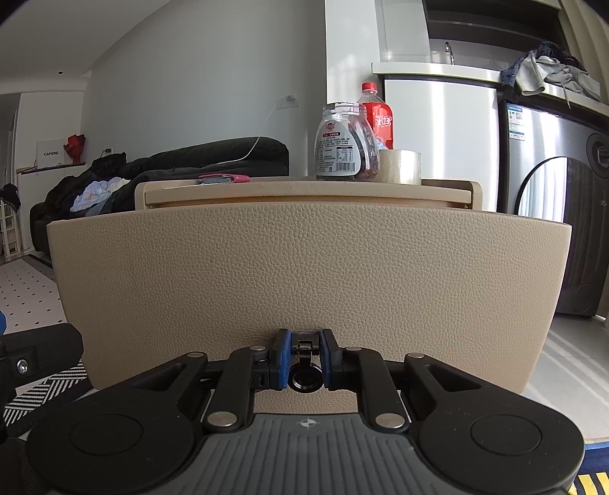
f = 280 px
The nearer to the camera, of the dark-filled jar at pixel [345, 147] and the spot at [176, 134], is the dark-filled jar at pixel [345, 147].
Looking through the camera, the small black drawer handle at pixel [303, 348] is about 0.127 m away.
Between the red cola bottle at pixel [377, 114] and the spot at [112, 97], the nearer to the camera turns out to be the red cola bottle at pixel [377, 114].
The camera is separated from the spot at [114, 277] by 0.145 m.
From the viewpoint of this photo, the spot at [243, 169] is 1.273 m away.
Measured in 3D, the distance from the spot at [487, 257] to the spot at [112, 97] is 3.970 m.
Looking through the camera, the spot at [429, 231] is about 0.130 m away.
